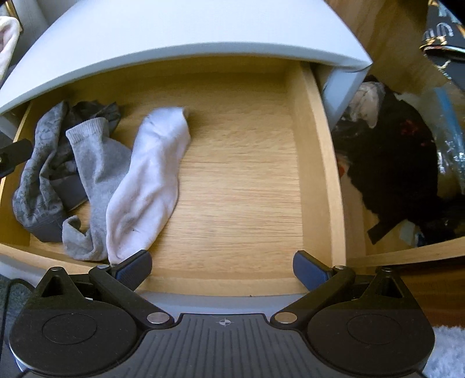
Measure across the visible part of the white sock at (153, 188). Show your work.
True size: about 5.7 cm
Opposite edges: (124, 176), (177, 198)
Apparent size = sqrt((177 - 124)^2 + (198 - 176)^2) = 57 px
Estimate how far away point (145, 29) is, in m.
0.132
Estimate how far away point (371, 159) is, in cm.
38.9
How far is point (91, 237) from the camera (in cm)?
17.4
